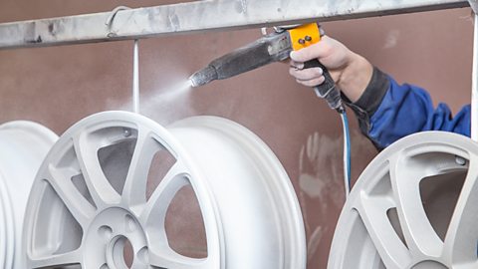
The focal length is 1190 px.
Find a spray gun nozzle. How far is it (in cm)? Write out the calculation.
Position in the image: (203, 76)
Edges: (191, 82), (215, 71)
Size in the image = √((215 − 191)² + (82 − 71)²) = 26 px
Physical size ≈ 5.0 cm
Distance = focal length × physical size ÷ size in the image = 1190 × 5.0 ÷ 26 = 228.8 cm
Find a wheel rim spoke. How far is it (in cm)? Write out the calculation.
Position in the image: (413, 212)
Edges: (395, 158), (428, 256)
Size in the image = √((428 − 395)² + (256 − 158)²) = 103 px
Physical size ≈ 17.5 cm
Distance = focal length × physical size ÷ size in the image = 1190 × 17.5 ÷ 103 = 202.2 cm
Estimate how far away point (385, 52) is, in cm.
270.5
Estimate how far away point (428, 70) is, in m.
2.647
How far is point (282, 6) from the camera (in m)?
2.136
